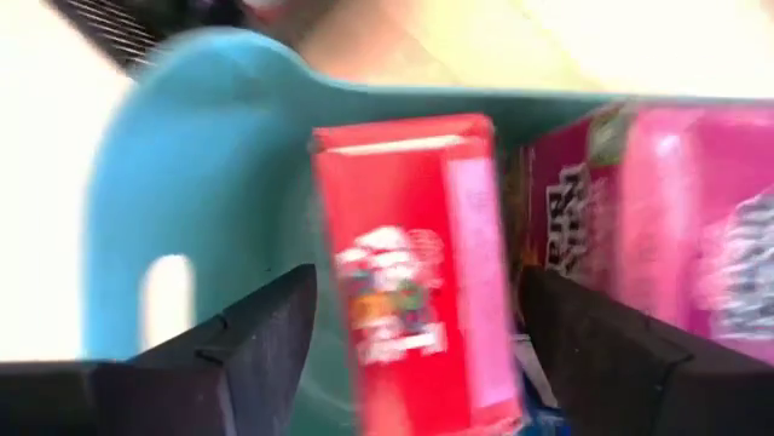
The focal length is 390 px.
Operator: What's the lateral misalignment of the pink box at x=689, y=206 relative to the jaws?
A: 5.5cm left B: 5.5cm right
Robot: B
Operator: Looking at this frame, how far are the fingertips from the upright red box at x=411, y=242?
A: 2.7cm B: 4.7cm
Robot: A
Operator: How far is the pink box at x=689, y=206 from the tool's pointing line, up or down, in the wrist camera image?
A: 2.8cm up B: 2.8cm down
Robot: A
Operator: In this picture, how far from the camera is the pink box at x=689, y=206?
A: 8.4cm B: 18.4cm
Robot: A
